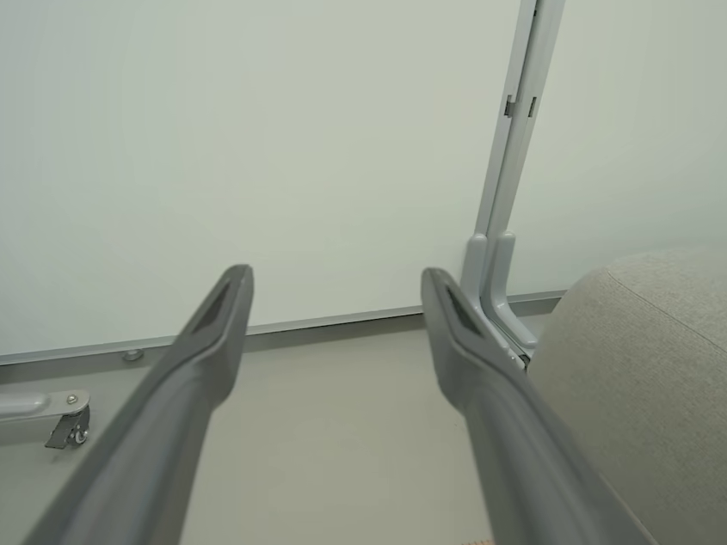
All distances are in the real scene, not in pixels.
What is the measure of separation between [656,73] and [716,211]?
1.486 feet

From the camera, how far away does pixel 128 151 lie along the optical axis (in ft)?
1.858

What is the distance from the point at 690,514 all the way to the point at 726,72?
34.16 inches

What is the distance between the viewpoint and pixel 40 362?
740 mm

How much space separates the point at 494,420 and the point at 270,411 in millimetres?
704

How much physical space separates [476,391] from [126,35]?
623 millimetres

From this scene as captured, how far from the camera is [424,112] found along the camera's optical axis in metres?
0.693

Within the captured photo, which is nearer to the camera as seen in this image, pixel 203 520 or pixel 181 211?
pixel 203 520

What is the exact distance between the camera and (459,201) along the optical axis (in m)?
0.804

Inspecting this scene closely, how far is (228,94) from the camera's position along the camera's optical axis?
576mm

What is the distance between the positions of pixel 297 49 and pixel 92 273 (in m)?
0.471

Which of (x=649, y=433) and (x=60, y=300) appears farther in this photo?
(x=60, y=300)

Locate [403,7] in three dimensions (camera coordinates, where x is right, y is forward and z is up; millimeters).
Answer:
(60, 601, 388)

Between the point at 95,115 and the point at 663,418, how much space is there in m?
0.769

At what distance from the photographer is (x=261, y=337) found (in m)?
0.878

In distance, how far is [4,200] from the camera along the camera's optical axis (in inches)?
21.23

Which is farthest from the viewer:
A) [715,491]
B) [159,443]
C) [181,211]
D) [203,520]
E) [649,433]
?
[181,211]

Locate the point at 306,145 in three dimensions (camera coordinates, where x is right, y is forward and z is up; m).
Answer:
(-0.089, 0.653, 0.202)

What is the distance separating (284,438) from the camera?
2.217 ft

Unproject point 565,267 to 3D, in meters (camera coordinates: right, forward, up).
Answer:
(0.451, 0.982, 0.012)

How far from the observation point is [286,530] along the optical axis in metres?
0.556

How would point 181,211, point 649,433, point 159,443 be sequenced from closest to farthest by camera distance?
point 159,443, point 649,433, point 181,211

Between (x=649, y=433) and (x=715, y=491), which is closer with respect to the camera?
(x=715, y=491)
